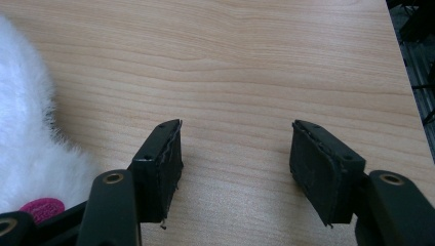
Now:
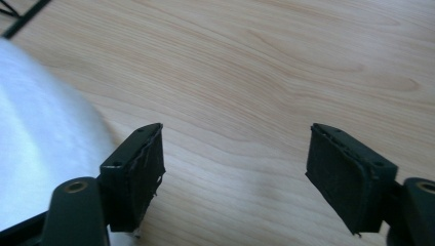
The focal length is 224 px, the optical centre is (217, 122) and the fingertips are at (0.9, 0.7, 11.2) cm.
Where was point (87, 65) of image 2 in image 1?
[25, 20]
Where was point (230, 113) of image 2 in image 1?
[178, 39]
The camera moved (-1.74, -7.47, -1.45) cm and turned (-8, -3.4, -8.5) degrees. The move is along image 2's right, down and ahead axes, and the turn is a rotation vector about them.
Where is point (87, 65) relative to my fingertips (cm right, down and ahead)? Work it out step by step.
Same point in image 1: (25, 20)
Lens distortion: small
Corrected for the turn = (25, 20) rotated by (8, 3.4, 8.5) degrees = (52, -43)
Shift in y = -43 - 65 = -108 px
Pixels from centre = -43 - 122 = -165 px
Depth = (focal length * move down - pixels from centre * move ahead) / shift = (224 * (-7.47) - (-165) * (-1.45)) / (-108) = (-1673.28 - 239.25) / (-108) = -1912.53 / (-108) = 17.7 cm
Right of the camera = (x - centre x) * depth / focal length = (87 - 217) * 17.7 / 224 = -10.3 cm
Down from the camera = (y - centre y) * depth / focal length = (65 - 122) * 17.7 / 224 = -4.5 cm
From the fingertips = (right, down, depth) - fingertips = (-10.3, -4.5, 17.7) - (0.9, 0.7, 11.2) = (-11.2, -5.2, 6.5) cm
If I closed now, would that point be between the fingertips? no
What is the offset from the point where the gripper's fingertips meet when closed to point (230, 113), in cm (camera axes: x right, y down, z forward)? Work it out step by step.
Same point in image 1: (178, 39)
Lens distortion: small
Corrected for the turn = (178, 39) rotated by (8, 3.4, 8.5) degrees = (205, -2)
Shift in y = -2 - 113 = -115 px
Pixels from centre = -2 - 122 = -124 px
Depth = (focal length * move down - pixels from centre * move ahead) / shift = (224 * (-7.47) - (-124) * (-1.45)) / (-115) = (-1673.28 - 179.8) / (-115) = -1853.08 / (-115) = 16.1 cm
Right of the camera = (x - centre x) * depth / focal length = (230 - 217) * 16.1 / 224 = 0.9 cm
Down from the camera = (y - centre y) * depth / focal length = (113 - 122) * 16.1 / 224 = -0.6 cm
From the fingertips = (right, down, depth) - fingertips = (0.9, -0.6, 16.1) - (0.9, 0.7, 11.2) = (0.0, -1.3, 4.9) cm
If I closed now, would that point be between the fingertips? no
